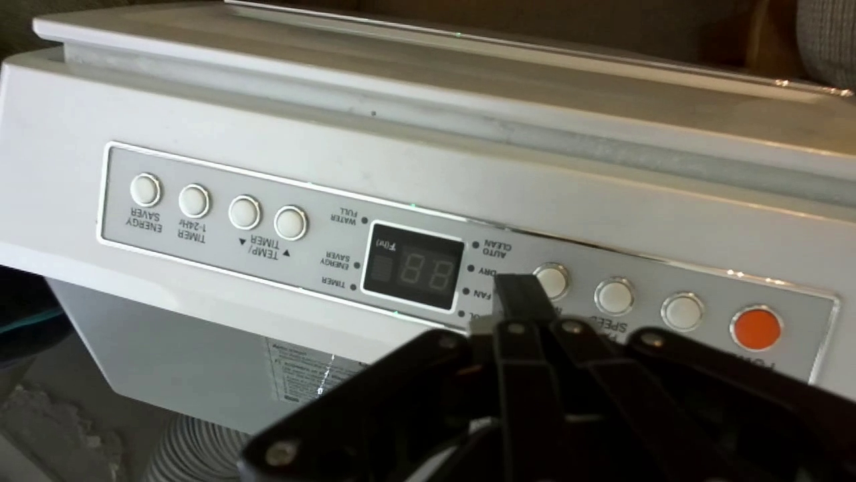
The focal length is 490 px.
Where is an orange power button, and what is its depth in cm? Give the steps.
Location: (755, 327)
Edge pixels: (736, 339), (778, 318)
Size in pixels = √((778 − 736)² + (339 − 318)²) = 47 px
Physical size ≈ 1.7 cm
Distance from the camera = focal length × physical size / size in pixels = 490 × 1.7 / 47 = 17.7 cm
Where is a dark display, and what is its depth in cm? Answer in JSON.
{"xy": [414, 266], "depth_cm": 21.0}
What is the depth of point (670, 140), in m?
0.194
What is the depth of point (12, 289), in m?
0.335
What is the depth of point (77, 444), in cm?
112.7
